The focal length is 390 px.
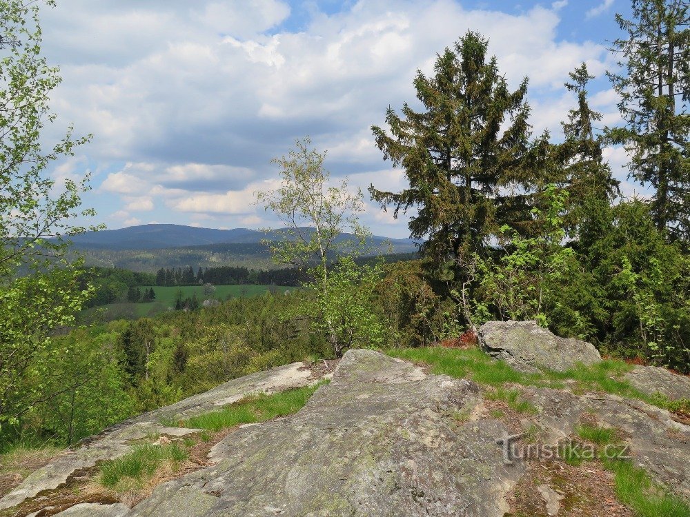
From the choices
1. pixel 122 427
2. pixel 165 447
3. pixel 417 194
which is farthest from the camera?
pixel 417 194

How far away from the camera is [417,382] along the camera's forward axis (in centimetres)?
957

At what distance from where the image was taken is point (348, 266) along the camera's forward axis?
23.0m

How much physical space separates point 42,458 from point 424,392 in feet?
27.1

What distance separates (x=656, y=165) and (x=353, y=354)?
73.8ft

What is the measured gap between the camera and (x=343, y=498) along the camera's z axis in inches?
199

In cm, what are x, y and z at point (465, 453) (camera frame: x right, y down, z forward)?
(196, 319, 635)

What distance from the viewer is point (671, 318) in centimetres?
1417

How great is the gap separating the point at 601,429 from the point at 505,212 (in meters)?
17.0

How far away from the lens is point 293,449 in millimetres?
6262

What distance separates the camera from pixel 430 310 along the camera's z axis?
24594 millimetres

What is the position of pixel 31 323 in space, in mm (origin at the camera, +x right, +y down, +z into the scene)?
(-10614, 2207, 13172)

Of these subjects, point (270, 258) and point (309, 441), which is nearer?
point (309, 441)

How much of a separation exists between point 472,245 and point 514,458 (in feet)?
54.9

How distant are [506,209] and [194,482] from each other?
2213 cm

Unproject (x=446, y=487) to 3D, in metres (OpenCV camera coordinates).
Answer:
(1.44, 3.26, 5.55)

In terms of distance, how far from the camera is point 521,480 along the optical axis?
6.35 meters

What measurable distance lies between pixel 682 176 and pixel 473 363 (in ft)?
64.5

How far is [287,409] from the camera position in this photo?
33.6 feet

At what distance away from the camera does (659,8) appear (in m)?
23.0

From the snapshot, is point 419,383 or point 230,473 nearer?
point 230,473

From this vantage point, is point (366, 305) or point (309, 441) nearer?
point (309, 441)

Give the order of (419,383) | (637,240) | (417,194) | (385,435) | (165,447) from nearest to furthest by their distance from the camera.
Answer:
(385,435)
(165,447)
(419,383)
(637,240)
(417,194)
